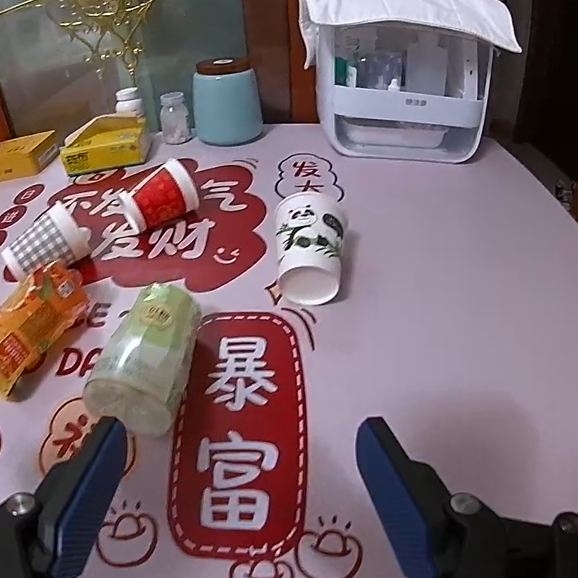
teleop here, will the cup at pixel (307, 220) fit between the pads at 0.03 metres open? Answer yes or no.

no

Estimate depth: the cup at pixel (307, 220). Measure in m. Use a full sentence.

The cup at pixel (307, 220) sits 0.342 metres from the camera.

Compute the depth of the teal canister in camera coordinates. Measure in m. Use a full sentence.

The camera sees the teal canister at a depth of 0.566 metres.

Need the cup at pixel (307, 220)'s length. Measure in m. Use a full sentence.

A ruler laid along the cup at pixel (307, 220) would read about 0.103 metres.

